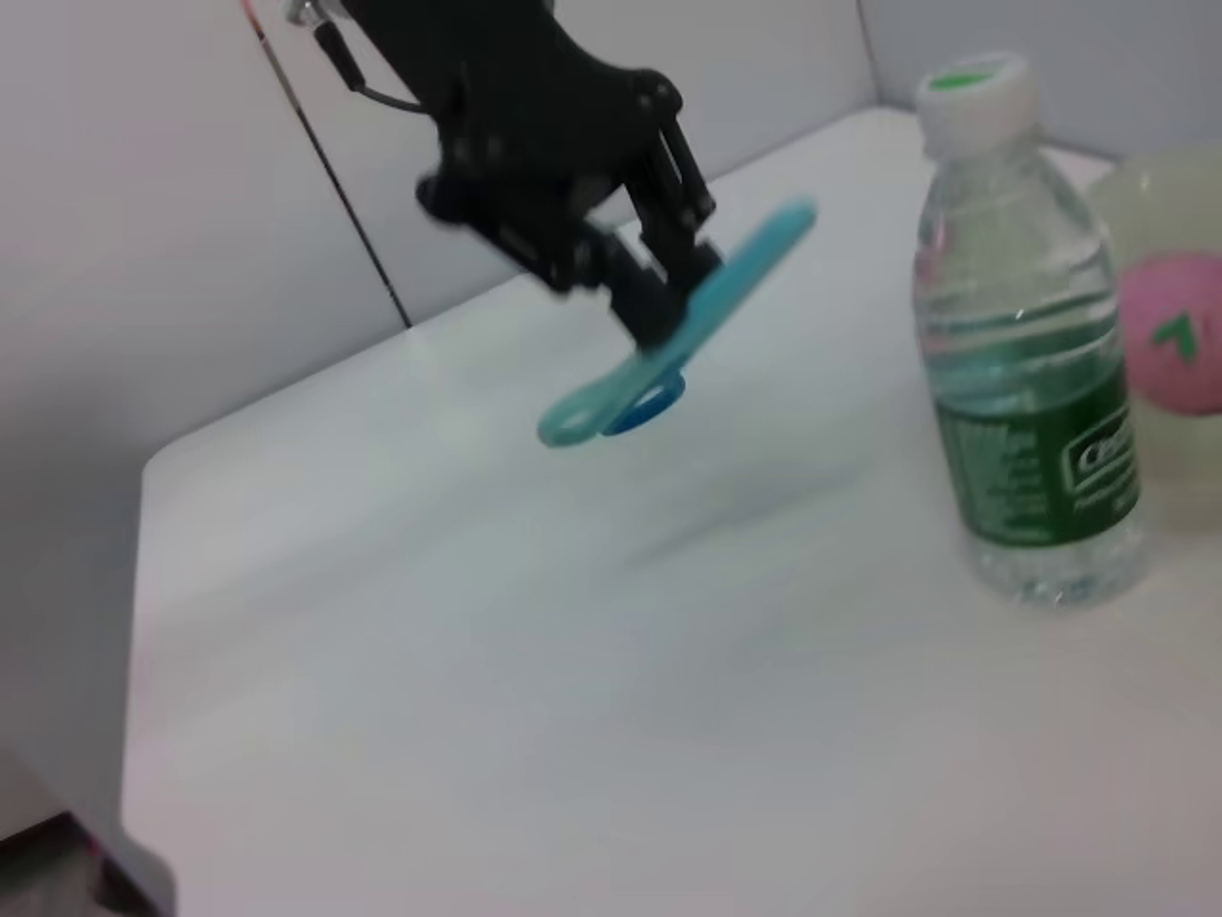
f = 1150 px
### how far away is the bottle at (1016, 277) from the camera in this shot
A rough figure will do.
Approx. 34 cm.

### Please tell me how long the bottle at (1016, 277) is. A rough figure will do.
Approx. 18 cm.

